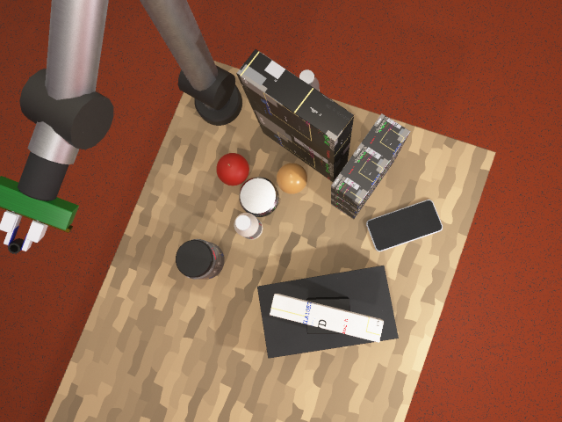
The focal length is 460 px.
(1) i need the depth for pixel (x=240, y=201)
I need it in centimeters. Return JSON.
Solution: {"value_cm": 99.6}
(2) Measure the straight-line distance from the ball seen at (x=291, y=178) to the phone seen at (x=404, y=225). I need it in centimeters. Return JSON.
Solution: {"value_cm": 25.8}
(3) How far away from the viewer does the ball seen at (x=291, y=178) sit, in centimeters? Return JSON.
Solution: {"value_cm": 95.7}
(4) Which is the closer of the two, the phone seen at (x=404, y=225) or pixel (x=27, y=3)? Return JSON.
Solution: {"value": "phone seen at (x=404, y=225)"}
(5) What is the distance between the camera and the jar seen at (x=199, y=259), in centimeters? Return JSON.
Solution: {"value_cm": 91.5}
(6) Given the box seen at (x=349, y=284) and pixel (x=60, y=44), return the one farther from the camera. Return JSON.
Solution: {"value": "box seen at (x=349, y=284)"}
